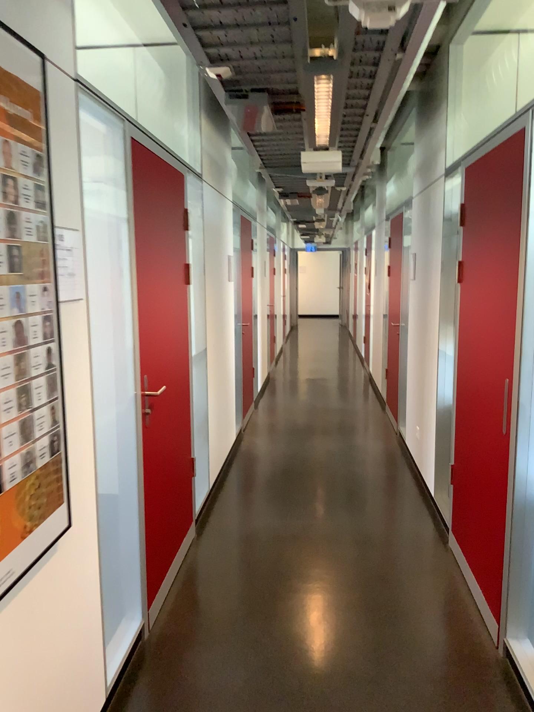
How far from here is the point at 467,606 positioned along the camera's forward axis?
278cm

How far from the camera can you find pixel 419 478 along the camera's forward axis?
4254 millimetres

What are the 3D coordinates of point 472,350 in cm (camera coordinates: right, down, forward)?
(95, 1, 272)

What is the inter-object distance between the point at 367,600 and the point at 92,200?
7.19 ft

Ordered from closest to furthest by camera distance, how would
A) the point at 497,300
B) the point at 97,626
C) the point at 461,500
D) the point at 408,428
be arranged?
the point at 97,626 < the point at 497,300 < the point at 461,500 < the point at 408,428

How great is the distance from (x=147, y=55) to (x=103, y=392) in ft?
8.66

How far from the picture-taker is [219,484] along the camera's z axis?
14.6 ft

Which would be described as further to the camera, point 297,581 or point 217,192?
point 217,192

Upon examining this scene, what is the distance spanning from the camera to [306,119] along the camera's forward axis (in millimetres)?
2758

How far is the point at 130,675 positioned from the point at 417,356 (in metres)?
2.84

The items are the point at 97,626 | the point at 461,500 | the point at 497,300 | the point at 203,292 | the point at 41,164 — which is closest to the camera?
the point at 41,164

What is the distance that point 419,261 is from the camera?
418cm

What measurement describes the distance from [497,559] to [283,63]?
210 cm

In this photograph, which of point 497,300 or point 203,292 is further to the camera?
point 203,292

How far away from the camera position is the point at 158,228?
8.95 feet

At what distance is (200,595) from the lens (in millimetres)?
2900

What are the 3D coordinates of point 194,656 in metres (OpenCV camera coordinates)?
(-0.29, 1.27, 2.45)

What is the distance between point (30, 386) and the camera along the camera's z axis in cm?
149

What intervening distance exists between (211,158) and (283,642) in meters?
3.13

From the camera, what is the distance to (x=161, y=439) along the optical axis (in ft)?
9.29

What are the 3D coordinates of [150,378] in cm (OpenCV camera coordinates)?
(-52, 14, 268)

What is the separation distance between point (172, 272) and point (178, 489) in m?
1.14
